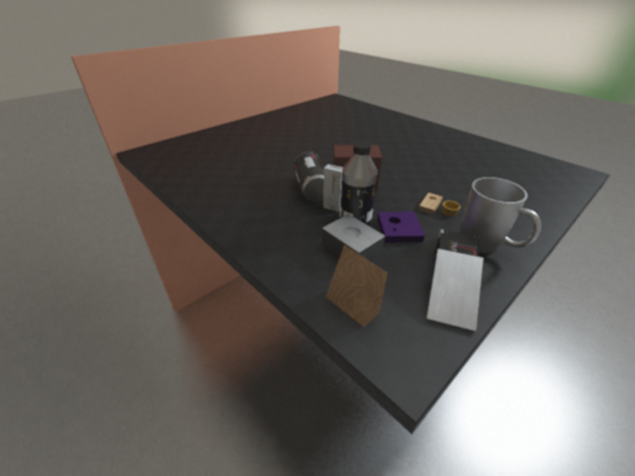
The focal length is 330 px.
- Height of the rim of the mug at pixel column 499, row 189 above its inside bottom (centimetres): 10.7 cm
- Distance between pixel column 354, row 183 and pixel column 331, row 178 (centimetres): 8.1 cm
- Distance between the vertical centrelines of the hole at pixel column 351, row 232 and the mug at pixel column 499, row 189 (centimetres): 24.5 cm
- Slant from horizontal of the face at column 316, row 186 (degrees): 90 degrees
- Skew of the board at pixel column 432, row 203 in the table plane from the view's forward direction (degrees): 32 degrees
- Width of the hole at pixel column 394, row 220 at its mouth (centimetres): 2.4 cm
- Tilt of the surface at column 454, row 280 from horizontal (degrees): 25 degrees
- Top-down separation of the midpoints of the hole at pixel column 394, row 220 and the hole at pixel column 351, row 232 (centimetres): 11.3 cm
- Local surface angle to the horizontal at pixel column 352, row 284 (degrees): 68 degrees
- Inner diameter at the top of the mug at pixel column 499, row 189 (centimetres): 8.0 cm
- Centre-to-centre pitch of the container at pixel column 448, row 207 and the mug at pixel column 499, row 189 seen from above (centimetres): 9.8 cm
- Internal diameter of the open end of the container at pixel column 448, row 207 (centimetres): 3.0 cm
